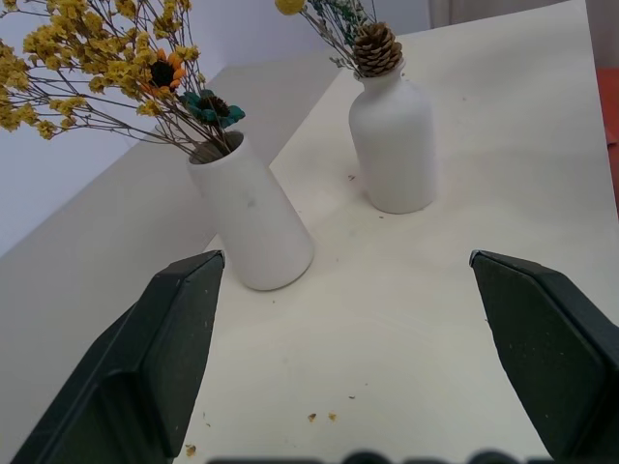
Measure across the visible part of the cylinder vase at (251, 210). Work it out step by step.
Physical span ≈ 6.7 cm
Edges: (214, 228), (285, 194)
Span in the image = √((285 - 214)² + (228 - 194)²) = 79 px
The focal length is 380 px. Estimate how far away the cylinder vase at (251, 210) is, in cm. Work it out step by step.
Depth = focal length · physical span / span in the image = 380 · 6.7 / 79 = 32.2 cm
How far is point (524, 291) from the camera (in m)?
0.079
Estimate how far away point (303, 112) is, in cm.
62.8
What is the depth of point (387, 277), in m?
0.332
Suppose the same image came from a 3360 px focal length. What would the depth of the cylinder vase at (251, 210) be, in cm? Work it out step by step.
Depth = focal length · physical span / span in the image = 3360 · 6.7 / 79 = 285.0 cm
